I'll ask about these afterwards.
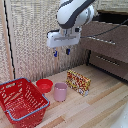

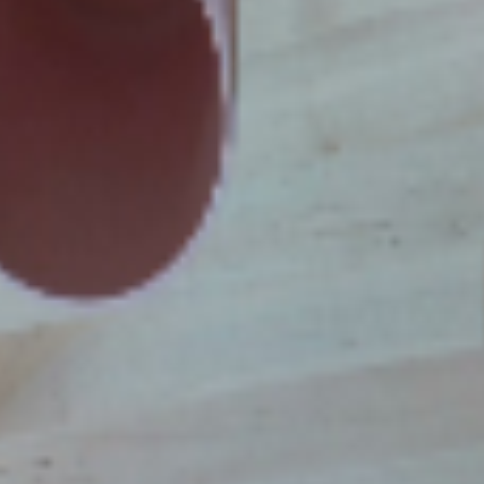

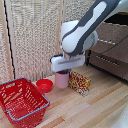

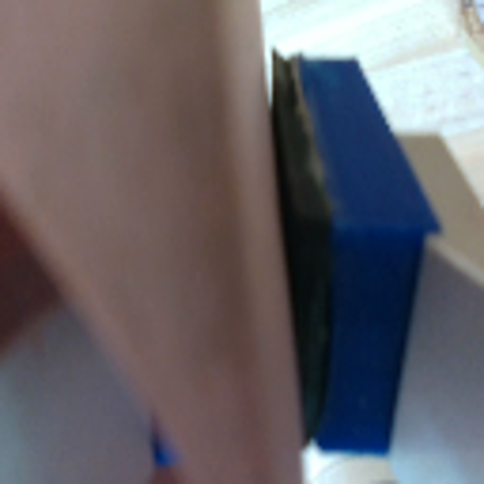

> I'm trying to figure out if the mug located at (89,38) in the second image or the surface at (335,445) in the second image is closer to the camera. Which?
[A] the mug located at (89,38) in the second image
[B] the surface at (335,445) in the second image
A
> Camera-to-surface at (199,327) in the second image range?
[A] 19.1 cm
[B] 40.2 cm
B
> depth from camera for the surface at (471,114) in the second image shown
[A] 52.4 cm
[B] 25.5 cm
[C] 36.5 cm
C
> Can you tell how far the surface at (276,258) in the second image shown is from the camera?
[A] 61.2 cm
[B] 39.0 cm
B
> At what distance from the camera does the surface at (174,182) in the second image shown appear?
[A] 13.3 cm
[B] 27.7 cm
B
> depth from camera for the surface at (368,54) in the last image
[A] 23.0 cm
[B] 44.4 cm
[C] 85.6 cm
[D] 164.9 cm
A
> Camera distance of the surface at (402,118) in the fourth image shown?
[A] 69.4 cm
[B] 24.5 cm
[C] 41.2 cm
B
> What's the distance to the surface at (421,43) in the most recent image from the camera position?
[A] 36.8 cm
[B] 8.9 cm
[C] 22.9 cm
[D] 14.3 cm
C
